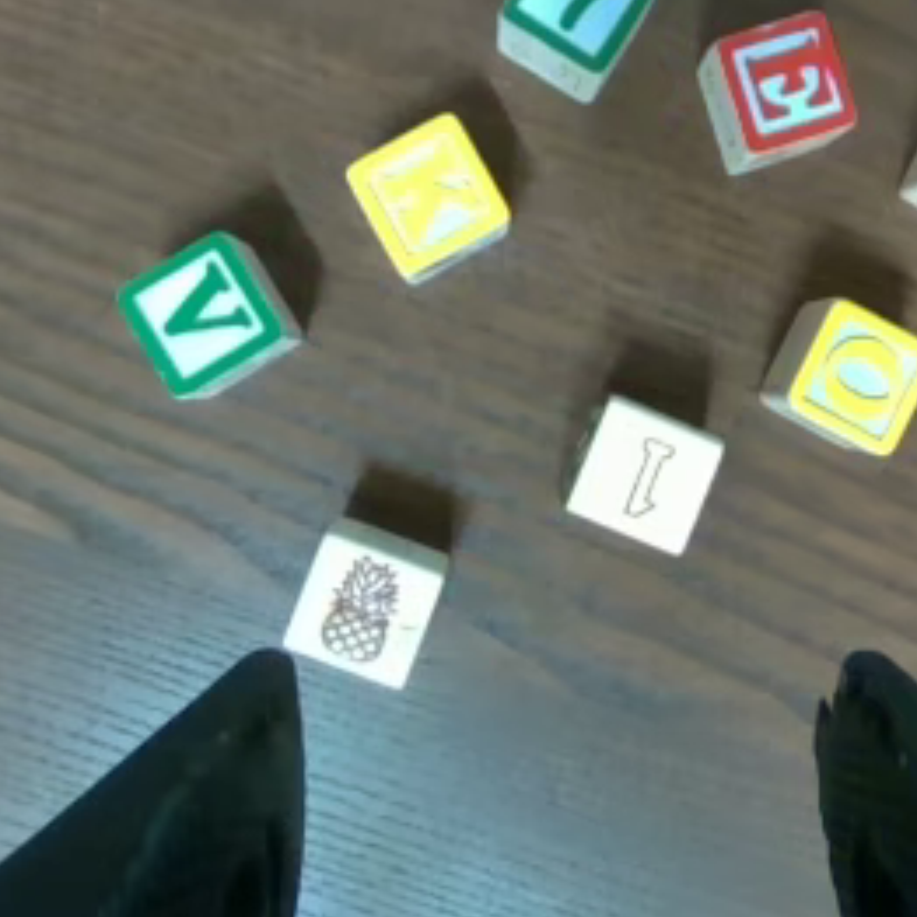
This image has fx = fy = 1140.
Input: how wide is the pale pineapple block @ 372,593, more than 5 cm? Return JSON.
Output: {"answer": false}
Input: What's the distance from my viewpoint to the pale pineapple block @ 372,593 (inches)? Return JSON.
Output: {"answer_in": 10.5}
